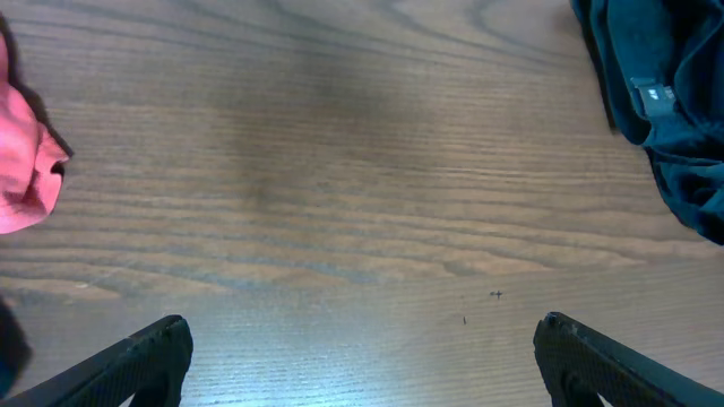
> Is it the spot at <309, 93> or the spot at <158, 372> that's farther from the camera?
The spot at <309, 93>.
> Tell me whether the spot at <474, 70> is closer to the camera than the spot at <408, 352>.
No.
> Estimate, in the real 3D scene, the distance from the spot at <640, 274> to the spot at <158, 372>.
41.0 cm.
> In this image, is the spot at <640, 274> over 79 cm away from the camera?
No.
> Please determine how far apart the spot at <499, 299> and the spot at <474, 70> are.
21.1 cm.
